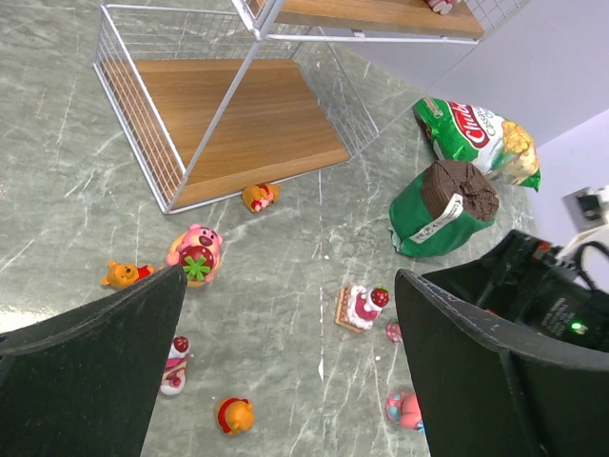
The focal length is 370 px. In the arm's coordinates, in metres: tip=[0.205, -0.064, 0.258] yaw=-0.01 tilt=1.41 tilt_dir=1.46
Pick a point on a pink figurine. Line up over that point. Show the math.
Pink figurine: pixel (174, 375)
Where the gripper would land: (150, 359)
Gap right in the image ≈ 0.015 m
Gap up in the image ≈ -0.017 m
Image right, in the arm's axes = (cos(yaw), sin(yaw)) = (cos(-0.01), sin(-0.01)) = (1.000, -0.010)
Image up, in the arm's axes = (-sin(yaw), cos(yaw)) = (0.010, 1.000)
Move = gap right × image right + gap up × image up = 0.015 × (1.000, -0.010) + (-0.017) × (0.010, 1.000) = (0.015, -0.017) m
New position = tip + move = (0.205, -0.064) + (0.015, -0.017) = (0.220, -0.081) m
Distance to move = √(0.015² + (-0.017)²) = 0.023 m
Lined up before moving (within 0.02 m)? 0.023 ≥ 0.02, so no
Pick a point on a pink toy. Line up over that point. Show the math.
Pink toy: pixel (402, 408)
Where the gripper would land: (150, 359)
Gap right in the image ≈ 0.289 m
Gap up in the image ≈ -0.031 m
Image right, in the arm's axes = (cos(yaw), sin(yaw)) = (cos(-0.01), sin(-0.01)) = (1.000, -0.010)
Image up, in the arm's axes = (-sin(yaw), cos(yaw)) = (0.010, 1.000)
Move = gap right × image right + gap up × image up = 0.289 × (1.000, -0.010) + (-0.031) × (0.010, 1.000) = (0.289, -0.034) m
New position = tip + move = (0.205, -0.064) + (0.289, -0.034) = (0.494, -0.098) m
Distance to move = √(0.289² + (-0.034)²) = 0.291 m
Lined up before moving (within 0.02 m)? 0.291 ≥ 0.02, so no
